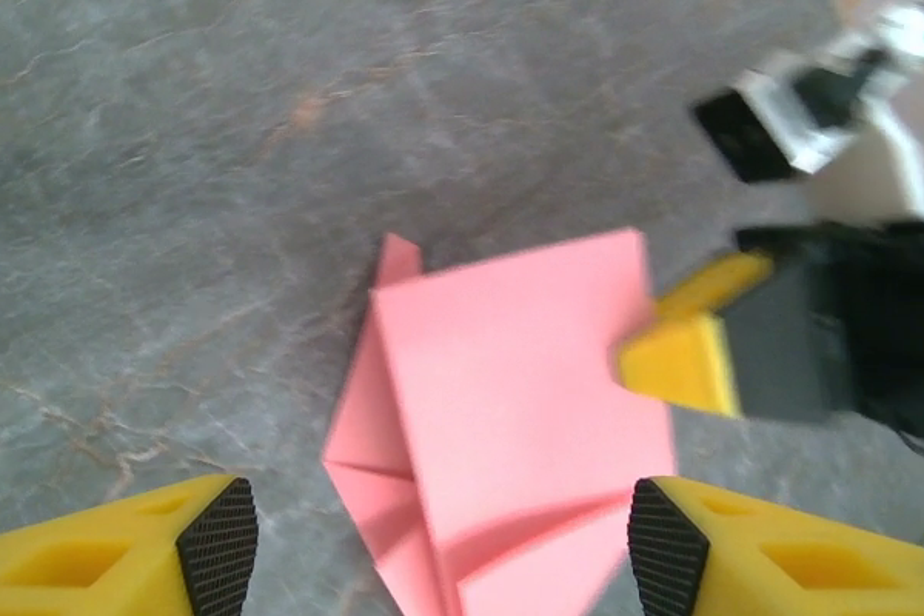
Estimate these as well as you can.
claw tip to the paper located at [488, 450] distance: 11.2 cm
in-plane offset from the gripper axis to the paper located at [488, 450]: 1.6 cm to the right, then 6.7 cm down
